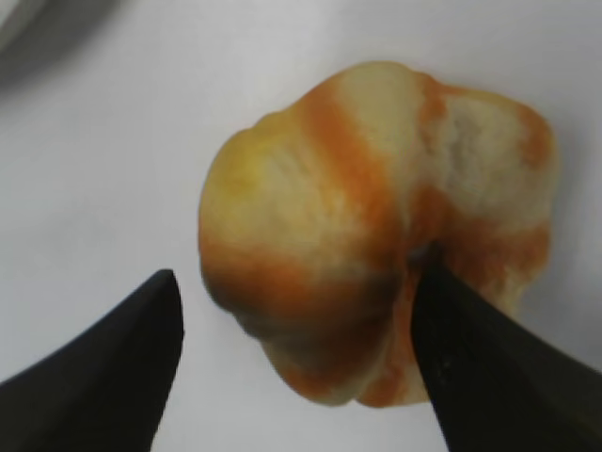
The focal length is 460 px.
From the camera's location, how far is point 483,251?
125 mm

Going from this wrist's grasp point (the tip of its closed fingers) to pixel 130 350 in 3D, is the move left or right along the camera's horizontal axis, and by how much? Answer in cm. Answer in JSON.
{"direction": "left", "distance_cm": 3.2}

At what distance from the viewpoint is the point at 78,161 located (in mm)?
167

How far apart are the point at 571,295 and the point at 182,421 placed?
6.83 inches

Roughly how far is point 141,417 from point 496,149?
0.103m

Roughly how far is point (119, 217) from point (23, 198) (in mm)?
38

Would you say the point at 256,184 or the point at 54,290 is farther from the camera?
the point at 54,290

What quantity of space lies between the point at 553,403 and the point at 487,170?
67mm

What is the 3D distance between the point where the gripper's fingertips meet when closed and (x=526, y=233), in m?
0.064

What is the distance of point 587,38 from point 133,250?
0.547 ft

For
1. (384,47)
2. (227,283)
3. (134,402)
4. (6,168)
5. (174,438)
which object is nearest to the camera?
(134,402)

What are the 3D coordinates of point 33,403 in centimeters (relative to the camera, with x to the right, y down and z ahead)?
(-3.9, 2.8, 6.7)

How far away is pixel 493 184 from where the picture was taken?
0.391 ft

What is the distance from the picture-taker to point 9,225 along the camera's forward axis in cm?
18.4

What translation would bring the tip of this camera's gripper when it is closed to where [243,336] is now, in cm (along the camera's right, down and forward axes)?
(-2.4, 2.7, 6.9)

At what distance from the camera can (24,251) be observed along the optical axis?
18.8cm

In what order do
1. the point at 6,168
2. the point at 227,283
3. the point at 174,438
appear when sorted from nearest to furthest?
the point at 227,283 → the point at 6,168 → the point at 174,438

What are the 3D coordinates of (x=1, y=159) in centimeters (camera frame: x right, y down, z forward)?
(-11.1, -1.8, 17.2)

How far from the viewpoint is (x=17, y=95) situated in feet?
0.524

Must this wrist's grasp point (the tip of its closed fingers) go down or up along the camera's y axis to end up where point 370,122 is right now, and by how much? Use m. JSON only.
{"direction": "up", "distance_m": 0.046}

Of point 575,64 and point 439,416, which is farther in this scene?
point 575,64

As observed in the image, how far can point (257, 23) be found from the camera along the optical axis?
0.452 ft

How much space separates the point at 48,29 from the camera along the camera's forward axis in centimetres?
14.7

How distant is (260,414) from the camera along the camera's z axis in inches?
8.17

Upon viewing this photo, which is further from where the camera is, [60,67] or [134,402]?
[60,67]

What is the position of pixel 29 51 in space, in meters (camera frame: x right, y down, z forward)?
(-0.089, -0.051, 0.152)
